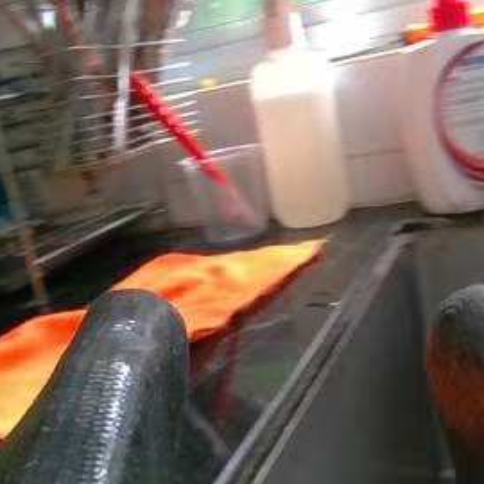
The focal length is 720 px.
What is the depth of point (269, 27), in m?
0.574
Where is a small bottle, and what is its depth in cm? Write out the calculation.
Location: (293, 79)
Opposite edges: (253, 105), (333, 96)
Size in the image = √((333 - 253)² + (105 - 96)²) = 81 px
Actual size ≈ 6.6 cm
Distance from the camera = focal length × actual size / size in the image = 720 × 6.6 / 81 = 58.7 cm
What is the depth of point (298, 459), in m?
0.288
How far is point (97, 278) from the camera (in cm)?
55.5
